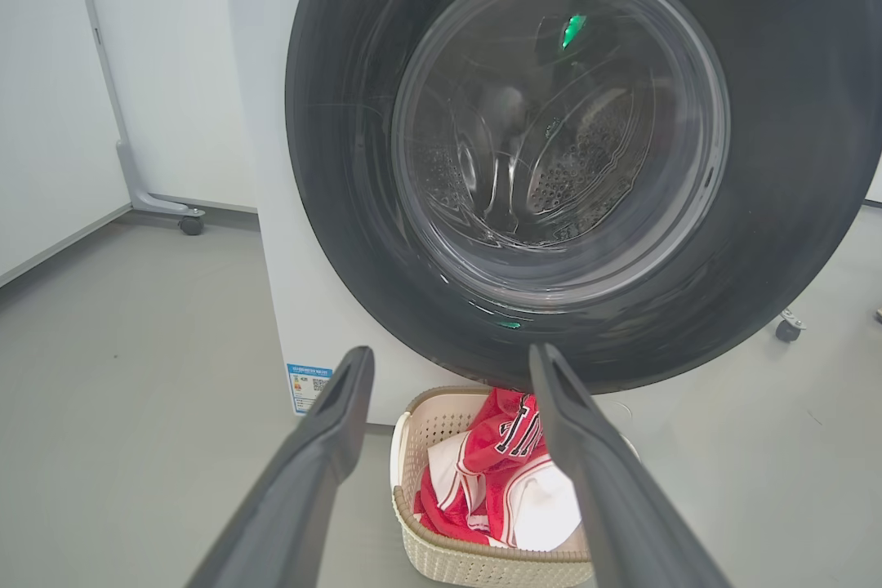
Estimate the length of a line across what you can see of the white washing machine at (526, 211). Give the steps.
True size: about 52.9 cm
Edges: (260, 211), (857, 211)
Size in pixels = 857 - 260 = 597 px
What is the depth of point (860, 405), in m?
0.857
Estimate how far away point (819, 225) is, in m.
0.294
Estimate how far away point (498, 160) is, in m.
0.450
